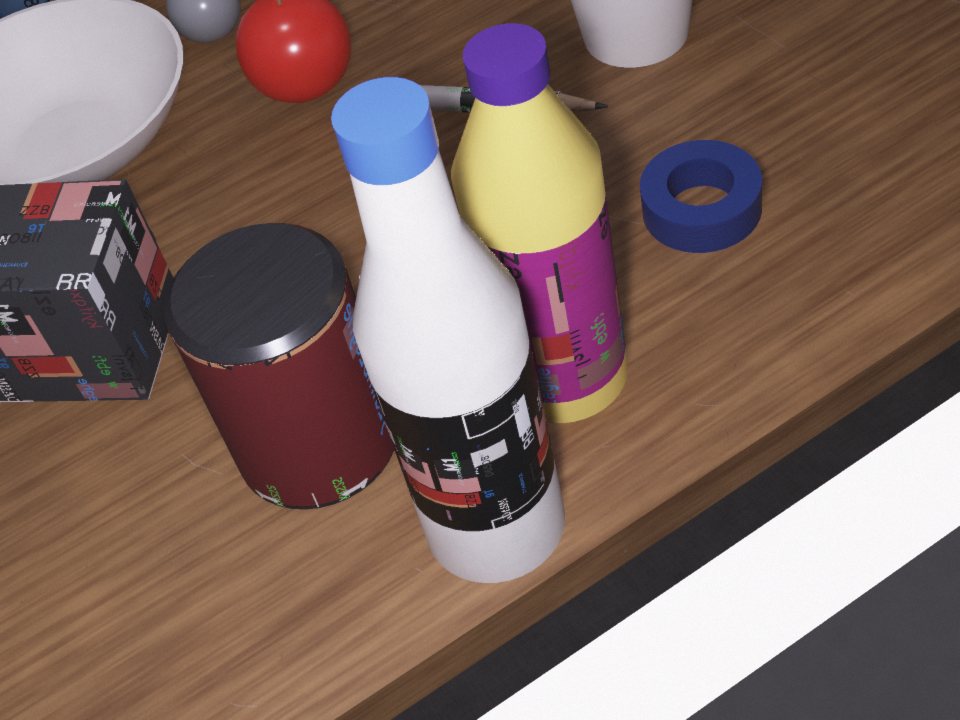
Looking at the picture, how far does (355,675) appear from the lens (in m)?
0.580

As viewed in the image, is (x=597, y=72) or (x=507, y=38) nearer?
(x=507, y=38)

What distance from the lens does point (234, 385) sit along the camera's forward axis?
1.848ft

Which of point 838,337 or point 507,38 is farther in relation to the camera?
point 838,337

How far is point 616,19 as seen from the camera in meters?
0.754

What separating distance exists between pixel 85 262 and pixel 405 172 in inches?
9.78

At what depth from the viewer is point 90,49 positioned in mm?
839

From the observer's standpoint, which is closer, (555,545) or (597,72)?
(555,545)

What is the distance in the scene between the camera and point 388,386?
505 mm

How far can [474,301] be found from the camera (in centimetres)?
48.3

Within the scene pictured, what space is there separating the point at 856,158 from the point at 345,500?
30.3 cm

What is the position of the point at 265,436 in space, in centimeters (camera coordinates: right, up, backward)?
(-8.7, -3.1, -58.9)

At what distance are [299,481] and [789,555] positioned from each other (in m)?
0.391

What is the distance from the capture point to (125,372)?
673mm

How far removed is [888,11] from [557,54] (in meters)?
0.179

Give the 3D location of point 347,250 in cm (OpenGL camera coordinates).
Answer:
(-6.7, 5.5, -73.1)

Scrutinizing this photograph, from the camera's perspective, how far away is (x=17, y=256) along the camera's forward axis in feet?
2.119
